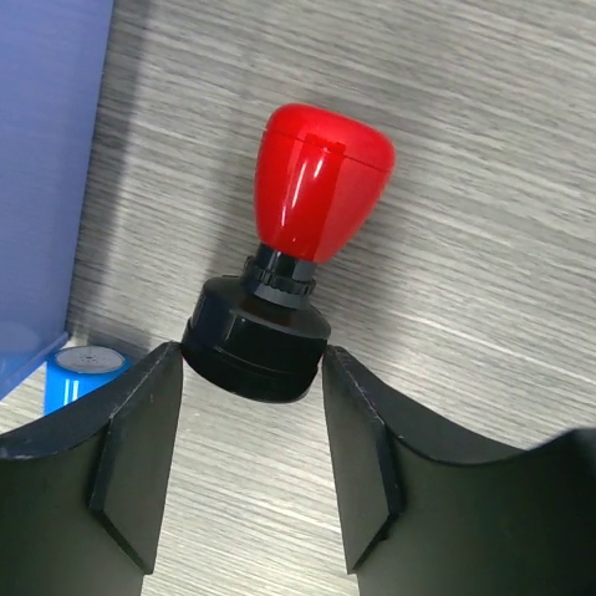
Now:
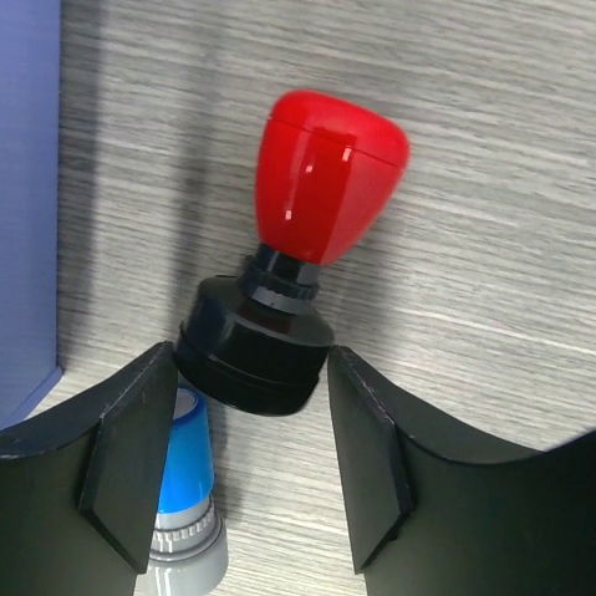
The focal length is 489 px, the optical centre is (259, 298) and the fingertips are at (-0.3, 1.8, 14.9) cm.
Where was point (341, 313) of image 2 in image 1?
[340, 309]
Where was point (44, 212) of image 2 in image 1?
[73, 182]
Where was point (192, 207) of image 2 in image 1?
[212, 194]
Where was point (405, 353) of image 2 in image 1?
[394, 355]
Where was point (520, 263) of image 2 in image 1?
[510, 281]
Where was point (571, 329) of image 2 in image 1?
[551, 348]
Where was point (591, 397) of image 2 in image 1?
[564, 416]
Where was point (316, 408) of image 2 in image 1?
[307, 399]
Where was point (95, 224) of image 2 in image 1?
[118, 200]
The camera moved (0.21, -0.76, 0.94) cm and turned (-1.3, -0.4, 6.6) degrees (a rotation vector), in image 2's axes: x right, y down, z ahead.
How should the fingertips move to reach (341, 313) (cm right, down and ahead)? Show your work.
Same point in image 1: (340, 309)
Lens distortion: small
Without the rotation = (340, 309) rotated by (1.3, 0.4, -6.6) degrees = (344, 288)
Parallax in y = 288 − 313 = -25 px
Pixels from centre = 288 − 298 = -10 px
Depth = (focal length × move down − pixels from centre × move ahead) ÷ parallax = (489 × (-0.76) − (-10) × 0.94) ÷ (-25) = (-371.64 − (-9.4)) ÷ (-25) = -362.24 ÷ (-25) = 14.5 cm
Right of the camera = (x − centre x) × depth ÷ focal length = (341 − 259) × 14.5 ÷ 489 = 2.4 cm
Down from the camera = (y − centre y) × depth ÷ focal length = (313 − 298) × 14.5 ÷ 489 = 0.4 cm
Offset = (right, down, depth) − fingertips = (2.4, 0.4, 14.5) − (-0.3, 1.8, 14.9) = (2.7, -1.4, -0.4) cm
Is that point where the fingertips would close? maybe
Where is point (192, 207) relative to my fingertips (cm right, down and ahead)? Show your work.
Same point in image 1: (212, 194)
Lens distortion: small
Without the rotation = (212, 194) rotated by (1.3, 0.4, -6.6) degrees = (203, 188)
Parallax in y = 188 − 207 = -19 px
Pixels from centre = 188 − 298 = -110 px
Depth = (focal length × move down − pixels from centre × move ahead) ÷ parallax = (489 × (-0.76) − (-110) × 0.94) ÷ (-19) = (-371.64 − (-103.4)) ÷ (-19) = -268.24 ÷ (-19) = 14.1 cm
Right of the camera = (x − centre x) × depth ÷ focal length = (192 − 259) × 14.1 ÷ 489 = -1.9 cm
Down from the camera = (y − centre y) × depth ÷ focal length = (207 − 298) × 14.1 ÷ 489 = -2.6 cm
Offset = (right, down, depth) − fingertips = (-1.9, -2.6, 14.1) − (-0.3, 1.8, 14.9) = (-1.6, -4.4, -0.8) cm
Is that point where the fingertips would close? no
